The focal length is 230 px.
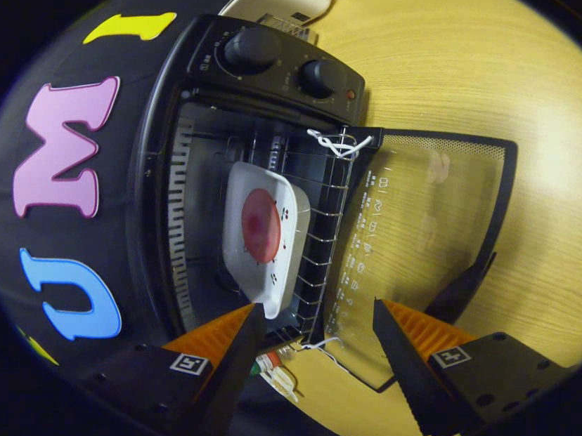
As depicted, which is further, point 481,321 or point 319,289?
point 319,289

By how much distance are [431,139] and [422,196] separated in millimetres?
51

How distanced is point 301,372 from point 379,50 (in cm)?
45.5

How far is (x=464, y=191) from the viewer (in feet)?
0.382

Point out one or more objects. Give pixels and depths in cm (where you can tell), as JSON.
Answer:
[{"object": "dark handle", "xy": [460, 289], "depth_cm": 11.5}, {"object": "wire rack", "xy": [322, 233]}, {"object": "white square dish", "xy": [266, 236]}, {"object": "toaster oven", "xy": [256, 184]}, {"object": "wooden table", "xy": [495, 93]}]

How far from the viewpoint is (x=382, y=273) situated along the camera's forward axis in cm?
16.3

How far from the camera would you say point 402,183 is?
0.504 feet

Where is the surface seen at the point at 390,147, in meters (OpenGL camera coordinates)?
(0.079, 0.066, -0.162)

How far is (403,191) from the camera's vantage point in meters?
0.153

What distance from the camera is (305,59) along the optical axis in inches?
4.79

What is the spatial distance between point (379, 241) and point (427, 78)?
6.71 inches

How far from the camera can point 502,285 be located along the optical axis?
9.2 centimetres

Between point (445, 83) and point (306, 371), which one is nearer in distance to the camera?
point (445, 83)

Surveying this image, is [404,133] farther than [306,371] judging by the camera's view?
No

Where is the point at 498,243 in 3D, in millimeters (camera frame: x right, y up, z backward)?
(130, -21, -98)

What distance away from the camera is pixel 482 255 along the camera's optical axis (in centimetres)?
10.6

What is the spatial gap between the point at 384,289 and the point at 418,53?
253 millimetres

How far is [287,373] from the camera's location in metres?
0.242
